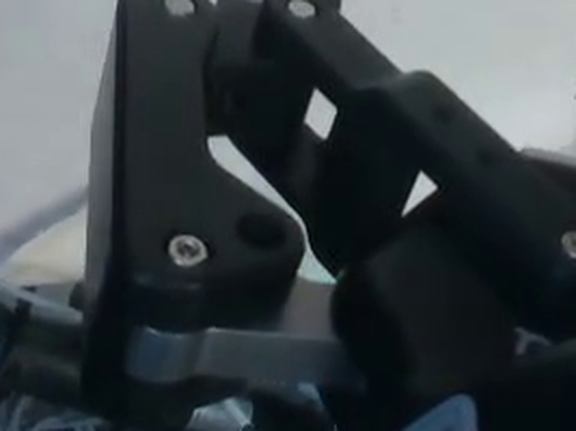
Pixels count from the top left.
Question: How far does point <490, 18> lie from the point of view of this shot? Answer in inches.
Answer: about 24 inches

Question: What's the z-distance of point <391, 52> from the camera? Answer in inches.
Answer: about 25 inches

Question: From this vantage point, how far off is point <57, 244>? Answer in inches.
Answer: about 29 inches

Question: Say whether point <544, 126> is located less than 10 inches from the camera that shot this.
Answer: no

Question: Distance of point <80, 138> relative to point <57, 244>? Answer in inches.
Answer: about 3 inches

